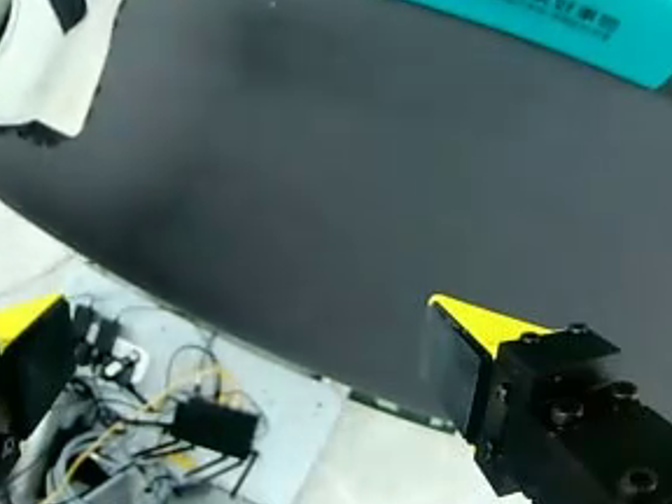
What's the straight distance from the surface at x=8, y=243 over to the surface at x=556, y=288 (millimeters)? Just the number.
1537
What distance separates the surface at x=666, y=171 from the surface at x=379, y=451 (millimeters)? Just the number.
964
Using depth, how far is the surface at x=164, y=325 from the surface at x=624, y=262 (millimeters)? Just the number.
1024
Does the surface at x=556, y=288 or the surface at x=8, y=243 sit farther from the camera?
surface at x=8, y=243
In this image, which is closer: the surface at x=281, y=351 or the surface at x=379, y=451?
surface at x=281, y=351
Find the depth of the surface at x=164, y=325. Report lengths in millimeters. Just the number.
1171
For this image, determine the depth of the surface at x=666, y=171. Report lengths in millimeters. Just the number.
456
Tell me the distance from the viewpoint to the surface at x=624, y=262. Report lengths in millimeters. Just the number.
457
